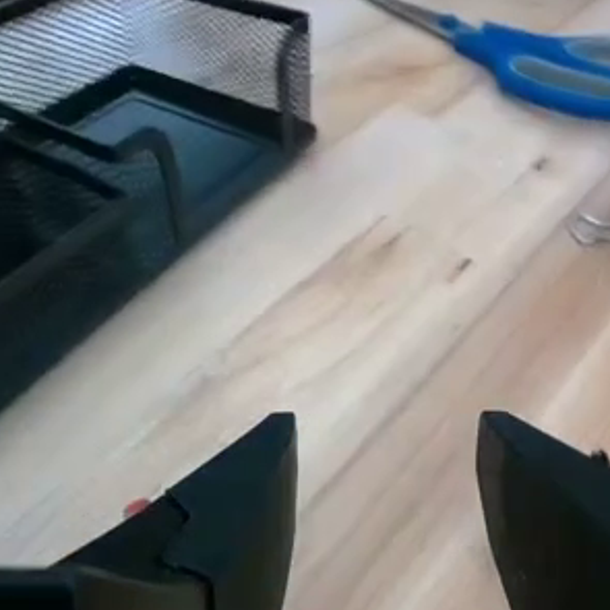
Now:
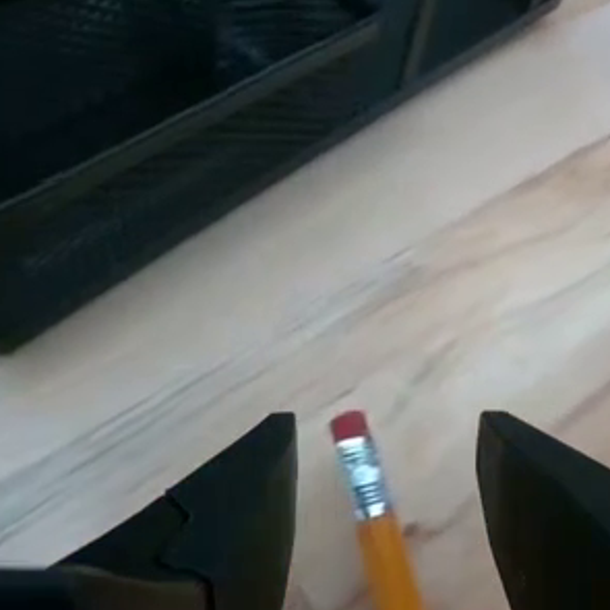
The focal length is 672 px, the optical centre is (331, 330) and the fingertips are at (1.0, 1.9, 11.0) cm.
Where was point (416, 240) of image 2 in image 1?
[209, 354]
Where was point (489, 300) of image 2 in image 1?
[274, 386]
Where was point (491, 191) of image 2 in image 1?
[271, 299]
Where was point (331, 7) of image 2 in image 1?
[96, 196]
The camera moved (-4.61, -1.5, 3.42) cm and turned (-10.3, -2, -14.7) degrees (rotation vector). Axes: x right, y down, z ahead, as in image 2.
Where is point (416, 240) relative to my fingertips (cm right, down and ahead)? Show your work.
Same point in image 1: (209, 354)
Lens distortion: small
Without the rotation = (209, 354) rotated by (10.3, 2, 14.7) degrees = (245, 205)
Disparity in x = 245 - 416 = -171 px
Pixels from centre = 245 - 331 = -86 px
Depth = (focal length * move right - pixels from centre * move ahead) / disparity = (672 * (-4.61) - (-86) * 3.42) / (-171) = (-3097.92 - (-294.12)) / (-171) = -2803.8 / (-171) = 16.4 cm
Right of the camera = (x - centre x) * depth / focal length = (416 - 331) * 16.4 / 672 = 2.1 cm
Down from the camera = (y - centre y) * depth / focal length = (240 - 330) * 16.4 / 672 = -2.2 cm
Offset = (right, down, depth) - fingertips = (2.1, -2.2, 16.4) - (1.0, 1.9, 11.0) = (1.1, -4.1, 5.4) cm
Between the fingers? no
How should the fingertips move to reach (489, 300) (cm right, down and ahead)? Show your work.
Same point in image 1: (274, 386)
Lens distortion: small
Without the rotation = (274, 386) rotated by (10.3, 2, 14.7) degrees = (300, 253)
Disparity in x = 300 - 489 = -189 px
Pixels from centre = 300 - 331 = -31 px
Depth = (focal length * move right - pixels from centre * move ahead) / disparity = (672 * (-4.61) - (-31) * 3.42) / (-189) = (-3097.92 - (-106.02)) / (-189) = -2991.9 / (-189) = 15.8 cm
Right of the camera = (x - centre x) * depth / focal length = (489 - 331) * 15.8 / 672 = 3.7 cm
Down from the camera = (y - centre y) * depth / focal length = (300 - 330) * 15.8 / 672 = -0.7 cm
Offset = (right, down, depth) - fingertips = (3.7, -0.7, 15.8) - (1.0, 1.9, 11.0) = (2.7, -2.6, 4.8) cm
Between the fingers? no
